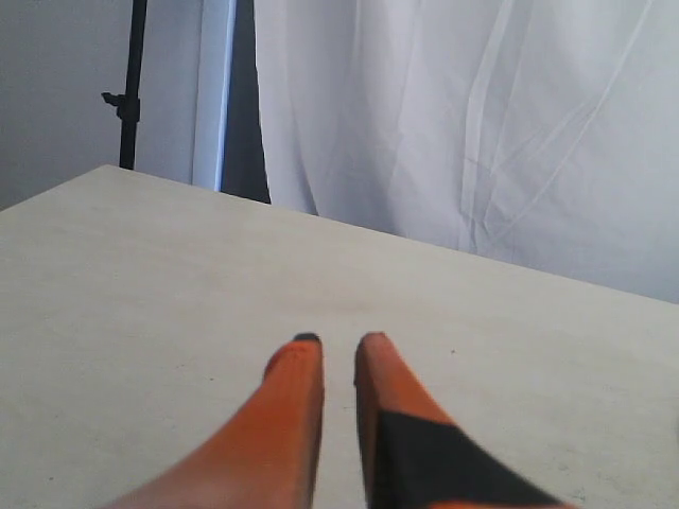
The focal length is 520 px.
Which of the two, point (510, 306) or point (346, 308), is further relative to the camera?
point (510, 306)

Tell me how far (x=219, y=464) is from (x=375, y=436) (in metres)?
0.033

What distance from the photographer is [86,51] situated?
2.502ft

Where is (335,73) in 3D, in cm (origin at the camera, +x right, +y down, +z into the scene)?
(-0.3, -20.0, 66.4)

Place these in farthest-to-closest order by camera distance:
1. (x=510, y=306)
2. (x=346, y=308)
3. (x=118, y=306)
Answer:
(x=510, y=306) > (x=346, y=308) > (x=118, y=306)

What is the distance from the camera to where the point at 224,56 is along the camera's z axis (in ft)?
2.575

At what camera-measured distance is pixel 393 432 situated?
77mm

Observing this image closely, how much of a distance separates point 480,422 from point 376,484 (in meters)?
0.303

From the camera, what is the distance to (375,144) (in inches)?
27.00

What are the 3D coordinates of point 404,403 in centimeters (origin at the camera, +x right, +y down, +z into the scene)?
(1.1, 2.8, 8.5)

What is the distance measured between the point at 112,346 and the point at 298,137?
0.428 meters

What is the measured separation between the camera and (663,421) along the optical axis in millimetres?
410

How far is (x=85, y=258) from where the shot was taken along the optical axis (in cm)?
45.5

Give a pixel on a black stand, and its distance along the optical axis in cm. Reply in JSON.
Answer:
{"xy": [133, 95], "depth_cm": 64.1}

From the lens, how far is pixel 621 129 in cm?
63.0

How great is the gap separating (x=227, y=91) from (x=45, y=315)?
1.679ft

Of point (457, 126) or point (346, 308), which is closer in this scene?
point (346, 308)

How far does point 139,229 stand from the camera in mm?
520
